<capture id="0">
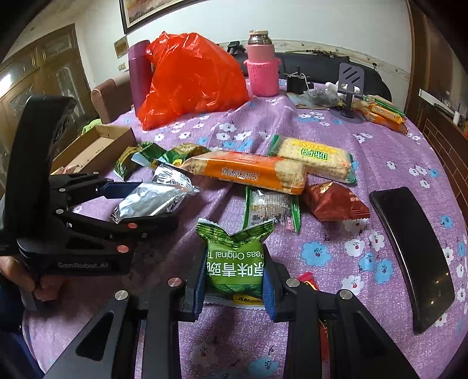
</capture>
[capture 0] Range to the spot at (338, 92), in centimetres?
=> It's 27.9 cm away.
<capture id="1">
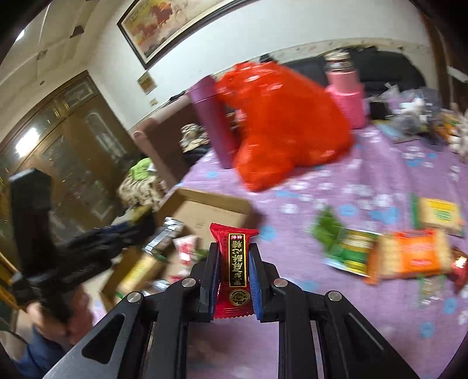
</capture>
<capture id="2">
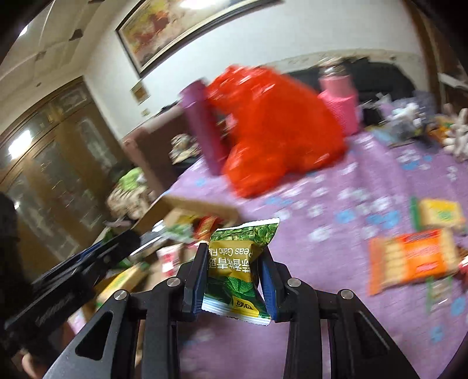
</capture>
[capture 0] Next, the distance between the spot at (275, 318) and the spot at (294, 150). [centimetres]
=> The distance is about 18.1 cm.
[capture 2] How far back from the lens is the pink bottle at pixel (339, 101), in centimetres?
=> Roughly 29.4 cm from the viewpoint.
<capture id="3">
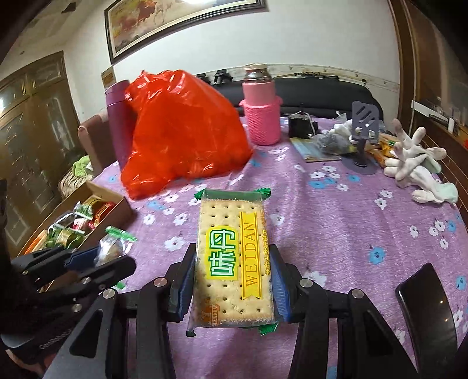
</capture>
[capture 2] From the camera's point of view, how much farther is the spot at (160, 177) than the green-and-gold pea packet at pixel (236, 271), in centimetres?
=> It's 125.4 cm deeper.
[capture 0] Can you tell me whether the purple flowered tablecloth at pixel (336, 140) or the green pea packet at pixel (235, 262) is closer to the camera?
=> It looks like the green pea packet is nearer.
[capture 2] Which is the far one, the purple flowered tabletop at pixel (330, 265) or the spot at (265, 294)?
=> It's the purple flowered tabletop at pixel (330, 265).
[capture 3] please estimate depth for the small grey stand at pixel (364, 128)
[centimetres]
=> Approximately 24.7 cm.
